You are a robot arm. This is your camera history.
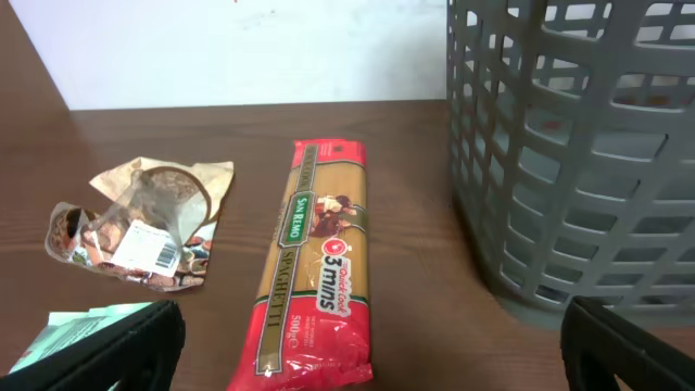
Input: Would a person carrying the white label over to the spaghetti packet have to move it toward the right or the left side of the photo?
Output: right
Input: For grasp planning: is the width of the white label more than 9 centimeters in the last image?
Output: no
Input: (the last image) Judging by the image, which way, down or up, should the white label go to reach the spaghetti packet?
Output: down
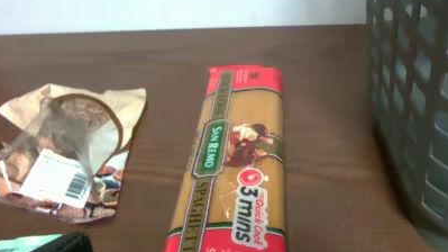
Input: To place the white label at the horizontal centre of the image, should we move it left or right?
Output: right
